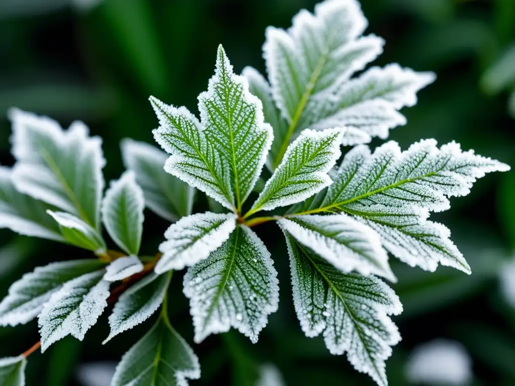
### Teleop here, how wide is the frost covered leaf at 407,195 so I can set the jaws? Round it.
4 cm

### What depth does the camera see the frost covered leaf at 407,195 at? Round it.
24 cm

